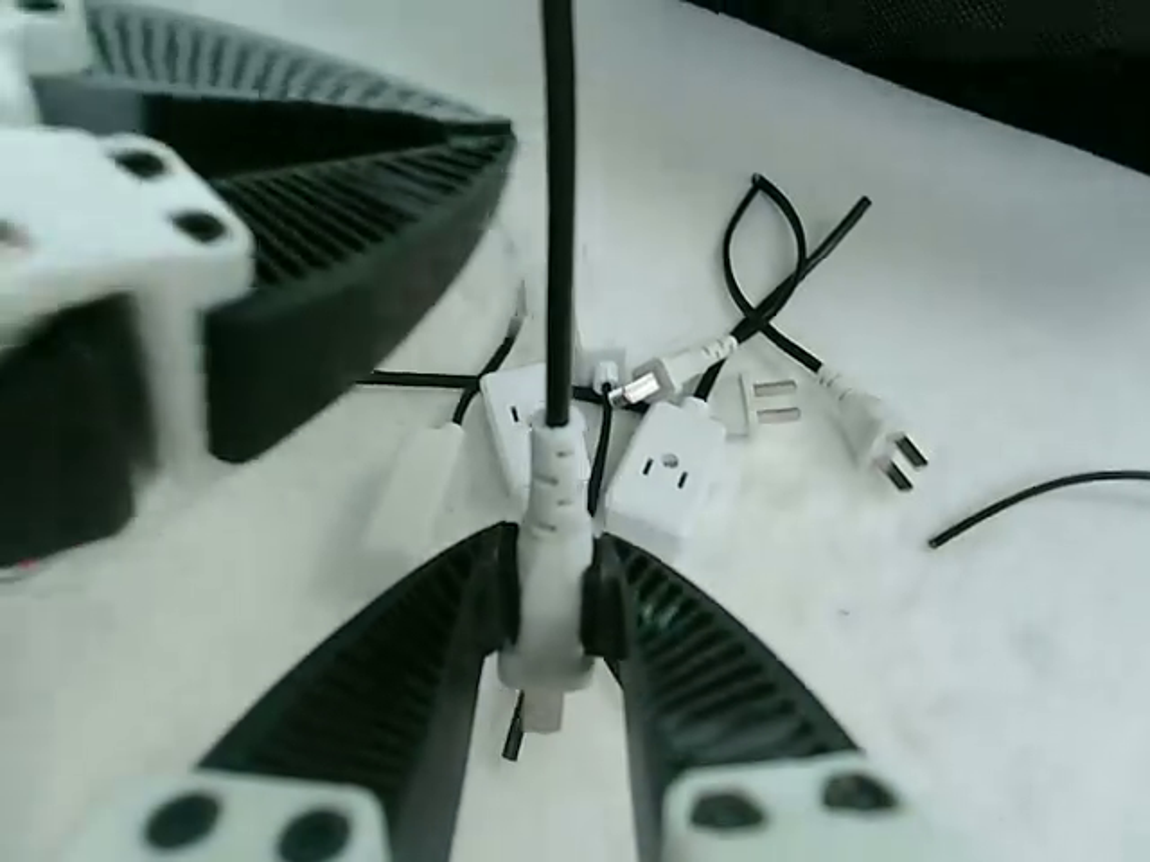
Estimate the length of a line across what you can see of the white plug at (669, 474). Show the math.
True size ≈ 3.1 cm
Edges: (625, 453), (711, 494)
Size in the image = sqrt((711 - 625)^2 + (494 - 453)^2) = 95 px
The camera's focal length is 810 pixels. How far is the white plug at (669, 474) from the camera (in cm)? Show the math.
Depth = focal length * true size / size in the image = 810 * 3.1 / 95 = 26.4 cm
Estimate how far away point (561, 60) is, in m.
0.101
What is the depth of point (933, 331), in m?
0.333
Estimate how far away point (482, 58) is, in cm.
46.4
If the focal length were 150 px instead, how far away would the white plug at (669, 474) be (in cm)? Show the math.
Depth = focal length * true size / size in the image = 150 * 3.1 / 95 = 4.9 cm
